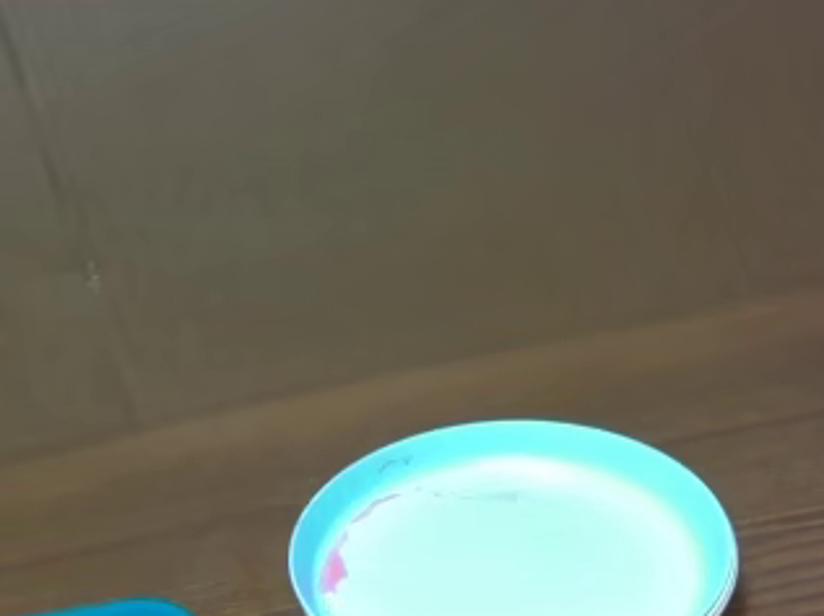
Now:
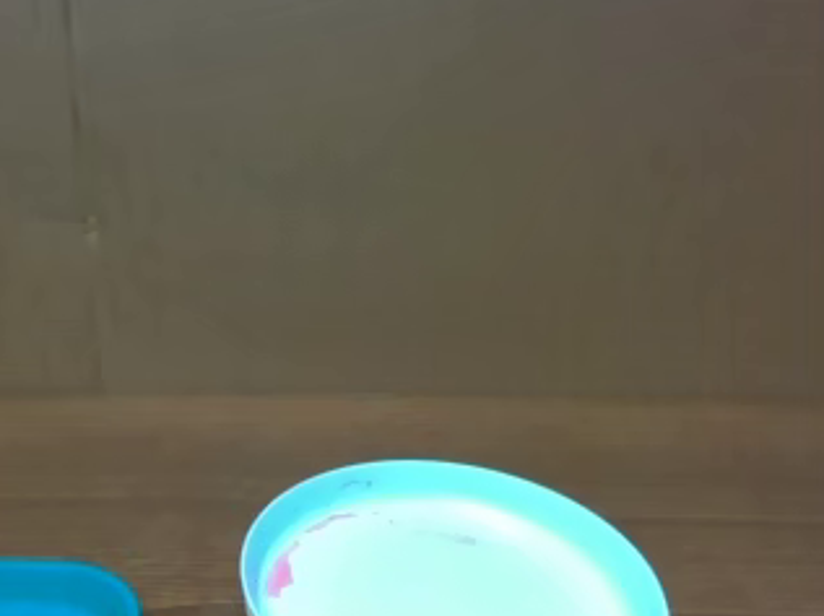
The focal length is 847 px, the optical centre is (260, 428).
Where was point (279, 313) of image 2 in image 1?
[289, 313]
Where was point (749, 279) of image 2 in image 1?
[757, 167]
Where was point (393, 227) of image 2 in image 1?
[381, 202]
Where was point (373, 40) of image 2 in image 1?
[316, 25]
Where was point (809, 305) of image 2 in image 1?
out of view
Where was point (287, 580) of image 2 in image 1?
[341, 574]
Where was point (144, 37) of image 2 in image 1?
[96, 79]
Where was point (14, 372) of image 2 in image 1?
[50, 428]
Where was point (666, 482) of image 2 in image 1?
[712, 392]
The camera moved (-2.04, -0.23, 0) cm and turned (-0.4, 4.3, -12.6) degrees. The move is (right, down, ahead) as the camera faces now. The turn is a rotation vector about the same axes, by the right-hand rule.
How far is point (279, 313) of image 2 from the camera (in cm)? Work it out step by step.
Match in image 1: (289, 313)
Lens distortion: small
Without the rotation = (289, 313) rotated by (0.4, -4.3, 12.6) degrees = (251, 309)
Parallax in x = 251 − 279 = -28 px
Pixels from centre = 251 − 260 = -9 px
Depth = (focal length × move right − pixels from centre × move ahead) ÷ parallax = (847 × (-2.04) − (-9) × 0) ÷ (-28) = (-1727.88 − 0) ÷ (-28) = -1727.88 ÷ (-28) = 61.7 cm
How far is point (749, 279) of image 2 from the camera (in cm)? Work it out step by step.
Match in image 1: (757, 167)
Lens distortion: small
Without the rotation = (757, 167) rotated by (0.4, -4.3, 12.6) degrees = (719, 275)
Parallax in x = 719 − 749 = -30 px
Pixels from centre = 719 − 260 = 459 px
Depth = (focal length × move right − pixels from centre × move ahead) ÷ parallax = (847 × (-2.04) − 459 × 0) ÷ (-30) = (-1727.88 − 0) ÷ (-30) = -1727.88 ÷ (-30) = 57.6 cm
